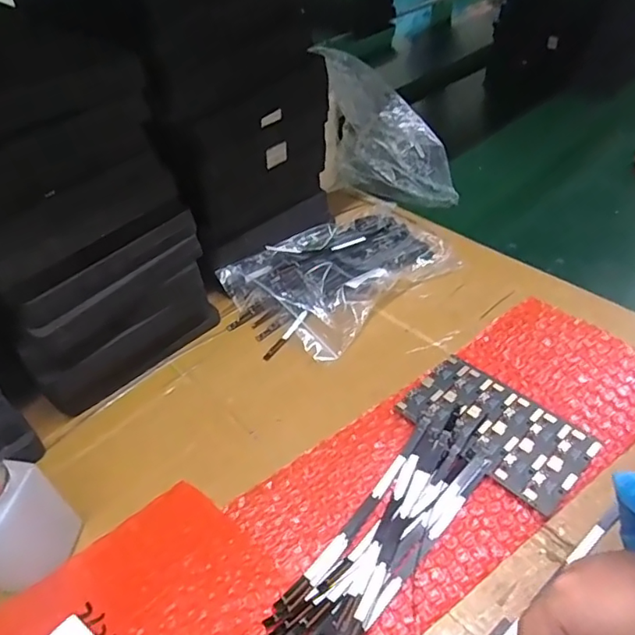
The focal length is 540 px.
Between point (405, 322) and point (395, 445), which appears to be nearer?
point (395, 445)

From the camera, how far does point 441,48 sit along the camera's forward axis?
1604mm

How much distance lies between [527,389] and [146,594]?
0.317 meters

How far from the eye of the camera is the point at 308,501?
1.252ft

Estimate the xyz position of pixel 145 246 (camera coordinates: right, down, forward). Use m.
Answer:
(-0.134, -0.056, 0.420)

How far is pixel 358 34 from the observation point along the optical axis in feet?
4.346

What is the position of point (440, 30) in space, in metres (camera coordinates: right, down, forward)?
(0.358, -0.835, 1.565)

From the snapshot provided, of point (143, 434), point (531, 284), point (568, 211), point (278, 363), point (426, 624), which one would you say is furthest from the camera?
point (568, 211)

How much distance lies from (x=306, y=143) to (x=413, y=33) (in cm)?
168.0

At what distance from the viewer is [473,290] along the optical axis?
0.539m

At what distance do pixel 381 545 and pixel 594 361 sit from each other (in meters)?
0.229

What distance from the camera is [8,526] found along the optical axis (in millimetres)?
309

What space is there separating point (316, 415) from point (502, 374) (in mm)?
161

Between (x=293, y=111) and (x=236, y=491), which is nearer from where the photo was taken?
(x=236, y=491)

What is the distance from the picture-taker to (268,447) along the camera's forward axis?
0.417 m

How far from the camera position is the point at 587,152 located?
1.022 m

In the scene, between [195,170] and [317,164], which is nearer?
[195,170]

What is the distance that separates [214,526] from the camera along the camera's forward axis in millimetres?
366

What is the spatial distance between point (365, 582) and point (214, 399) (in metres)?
0.196

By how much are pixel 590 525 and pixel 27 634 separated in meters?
0.353

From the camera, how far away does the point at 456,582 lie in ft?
1.100

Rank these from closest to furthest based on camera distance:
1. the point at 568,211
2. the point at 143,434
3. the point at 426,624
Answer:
the point at 426,624, the point at 143,434, the point at 568,211

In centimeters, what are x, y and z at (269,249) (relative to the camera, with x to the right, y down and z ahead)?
(-4.9, -6.9, 54.5)
